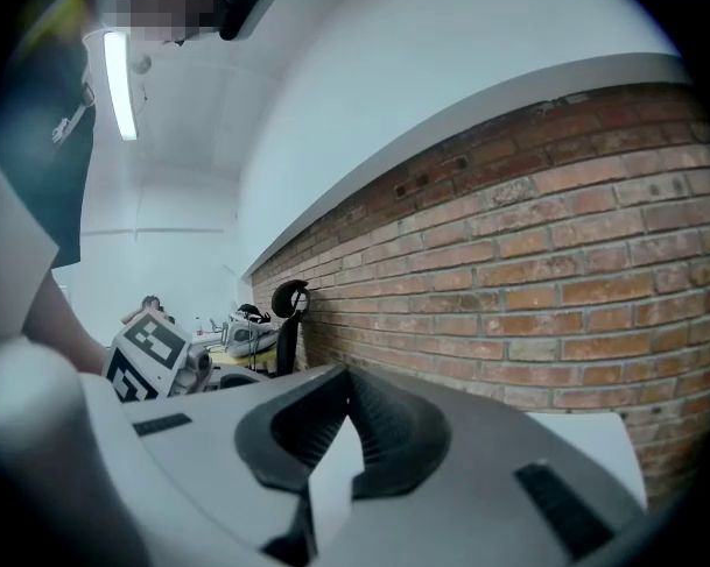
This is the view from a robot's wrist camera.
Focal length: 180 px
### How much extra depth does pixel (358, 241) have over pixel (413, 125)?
0.34 meters

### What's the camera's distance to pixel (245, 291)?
2.05 meters

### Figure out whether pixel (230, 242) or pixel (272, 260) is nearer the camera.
Pixel (272, 260)

